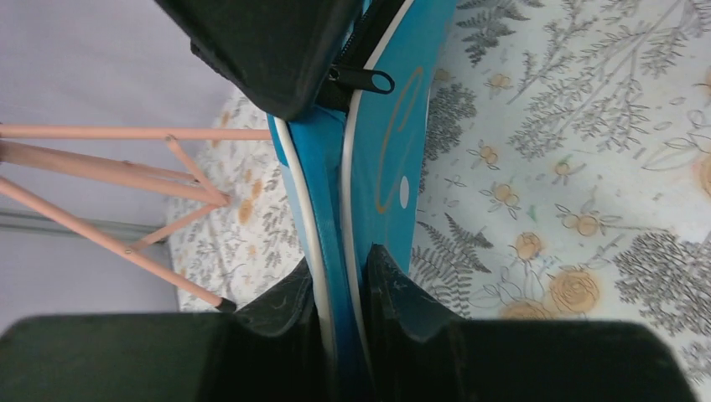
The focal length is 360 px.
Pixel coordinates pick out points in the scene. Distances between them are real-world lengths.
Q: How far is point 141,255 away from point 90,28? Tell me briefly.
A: 35.6 centimetres or so.
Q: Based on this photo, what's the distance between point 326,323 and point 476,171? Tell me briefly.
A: Somewhere around 23.2 centimetres.
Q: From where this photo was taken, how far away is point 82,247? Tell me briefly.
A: Roughly 70.0 centimetres from the viewpoint.
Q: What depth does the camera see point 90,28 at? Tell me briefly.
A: Its depth is about 51.8 centimetres.
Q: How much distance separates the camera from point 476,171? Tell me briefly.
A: It's roughly 28.9 centimetres from the lens.
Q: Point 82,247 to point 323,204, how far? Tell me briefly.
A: Around 81.1 centimetres.
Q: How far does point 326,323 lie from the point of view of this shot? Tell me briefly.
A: 9.0 centimetres, roughly.
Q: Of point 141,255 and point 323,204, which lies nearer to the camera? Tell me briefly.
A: That's point 323,204.
